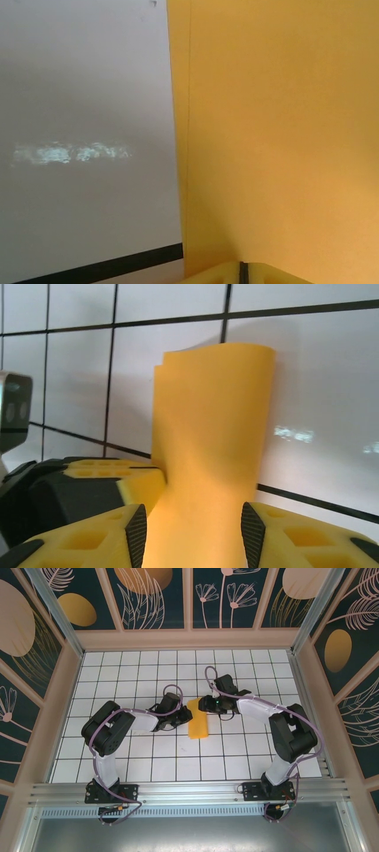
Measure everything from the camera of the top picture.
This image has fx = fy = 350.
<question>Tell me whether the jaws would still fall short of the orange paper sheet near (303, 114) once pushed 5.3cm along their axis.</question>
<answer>No.</answer>
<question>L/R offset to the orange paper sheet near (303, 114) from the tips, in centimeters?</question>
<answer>1.9cm to the right.</answer>
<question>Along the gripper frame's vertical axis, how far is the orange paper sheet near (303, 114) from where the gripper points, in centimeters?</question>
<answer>3.3cm up.</answer>
